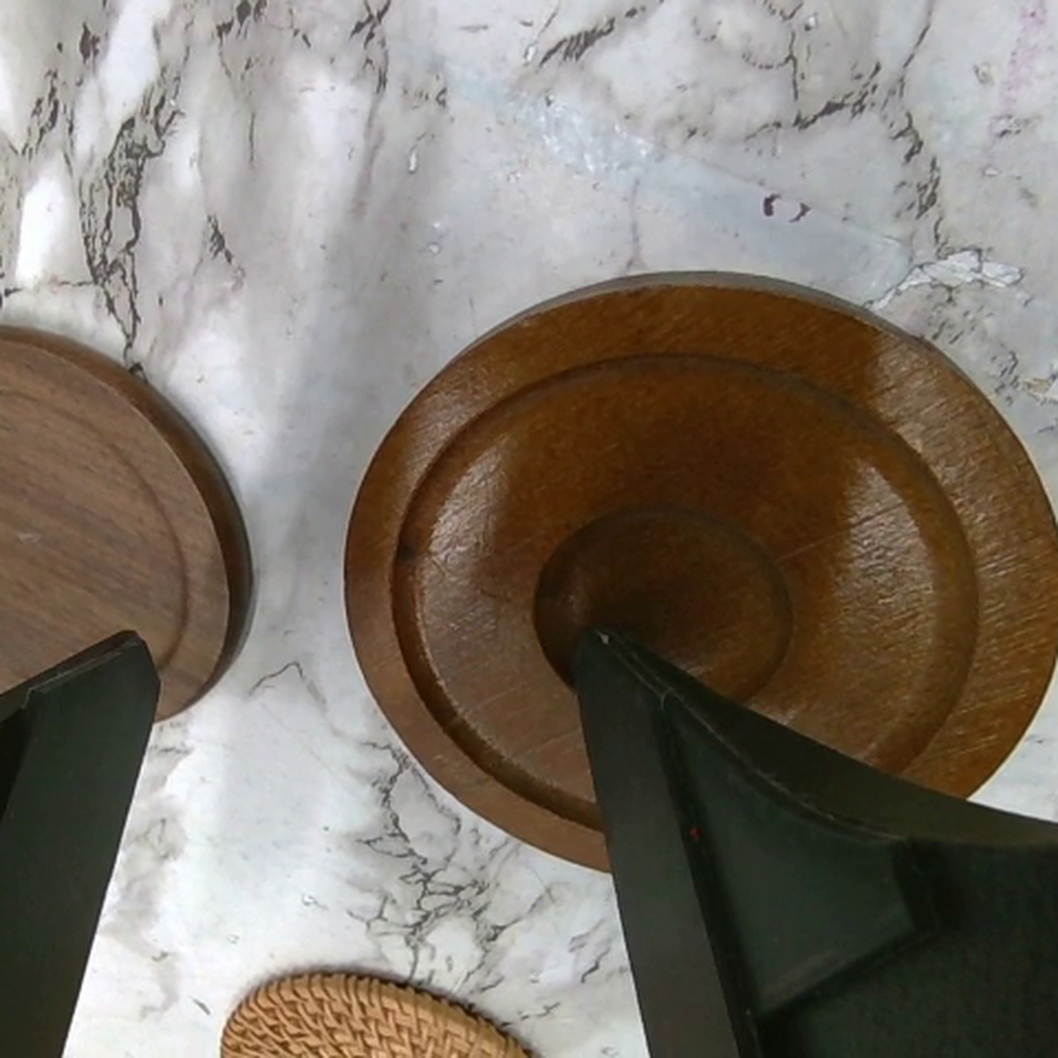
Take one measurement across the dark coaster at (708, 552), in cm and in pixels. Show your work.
Actual size ≈ 10.7 cm
Edge pixels: (351, 626), (1038, 488)
Apparent size = √((1038 − 351)² + (626 − 488)²) = 701 px
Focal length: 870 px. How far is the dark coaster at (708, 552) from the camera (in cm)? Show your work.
Depth = focal length × actual size / apparent size = 870 × 10.7 / 701 = 13.3 cm
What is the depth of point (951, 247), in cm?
11.5
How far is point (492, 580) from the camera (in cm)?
14.8
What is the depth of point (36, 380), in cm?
15.8
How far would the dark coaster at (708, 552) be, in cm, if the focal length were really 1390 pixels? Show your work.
Depth = focal length × actual size / apparent size = 1390 × 10.7 / 701 = 21.2 cm
